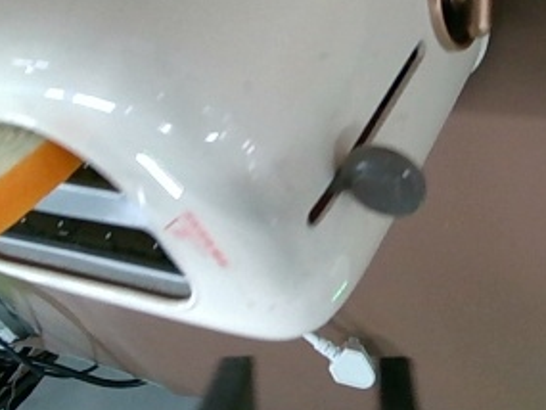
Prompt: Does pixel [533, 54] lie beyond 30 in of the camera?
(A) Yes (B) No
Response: (B) No

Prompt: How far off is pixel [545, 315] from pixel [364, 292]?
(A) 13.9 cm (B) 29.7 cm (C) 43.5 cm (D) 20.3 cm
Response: (A) 13.9 cm

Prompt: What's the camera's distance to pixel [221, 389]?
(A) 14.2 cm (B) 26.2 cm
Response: (A) 14.2 cm

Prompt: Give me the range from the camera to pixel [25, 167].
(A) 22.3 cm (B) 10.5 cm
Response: (A) 22.3 cm

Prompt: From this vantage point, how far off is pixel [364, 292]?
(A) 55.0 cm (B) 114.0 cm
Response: (A) 55.0 cm

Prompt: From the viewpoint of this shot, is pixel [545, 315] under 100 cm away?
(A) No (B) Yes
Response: (B) Yes

